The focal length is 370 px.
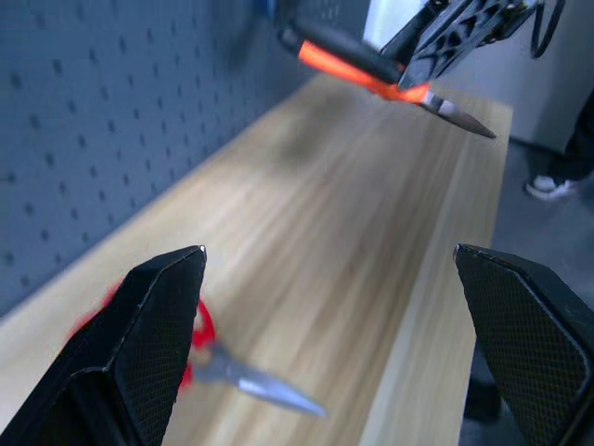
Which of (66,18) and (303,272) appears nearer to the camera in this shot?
(66,18)

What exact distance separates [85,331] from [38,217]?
21.9 cm

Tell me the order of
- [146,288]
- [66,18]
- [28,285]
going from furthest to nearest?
1. [28,285]
2. [66,18]
3. [146,288]

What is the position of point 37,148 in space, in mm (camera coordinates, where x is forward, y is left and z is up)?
(216, 155, 46)

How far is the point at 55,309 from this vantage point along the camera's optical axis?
241 millimetres

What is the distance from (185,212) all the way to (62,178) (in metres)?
0.099

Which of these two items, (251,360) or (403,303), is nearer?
(251,360)

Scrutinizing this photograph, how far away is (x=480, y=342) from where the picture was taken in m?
0.090

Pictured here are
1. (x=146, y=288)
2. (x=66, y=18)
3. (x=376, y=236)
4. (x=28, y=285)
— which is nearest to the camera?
(x=146, y=288)

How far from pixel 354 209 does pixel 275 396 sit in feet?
0.605

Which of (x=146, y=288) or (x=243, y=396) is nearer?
(x=146, y=288)

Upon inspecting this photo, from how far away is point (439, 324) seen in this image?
0.883ft

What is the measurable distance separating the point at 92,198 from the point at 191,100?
0.120m

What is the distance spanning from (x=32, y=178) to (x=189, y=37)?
15.9 centimetres

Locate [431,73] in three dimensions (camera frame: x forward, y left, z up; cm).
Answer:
(19.0, -7.1, 8.0)

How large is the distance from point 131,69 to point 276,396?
0.782 ft

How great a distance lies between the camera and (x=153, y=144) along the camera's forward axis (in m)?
0.300

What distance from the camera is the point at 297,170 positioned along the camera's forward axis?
37.7 cm

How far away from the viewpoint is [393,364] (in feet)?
0.799

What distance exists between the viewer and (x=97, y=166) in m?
0.261

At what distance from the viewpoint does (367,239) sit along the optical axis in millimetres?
320

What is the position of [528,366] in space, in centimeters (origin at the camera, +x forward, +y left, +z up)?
(7.1, -4.6, -2.8)

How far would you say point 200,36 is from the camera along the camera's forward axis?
299 mm
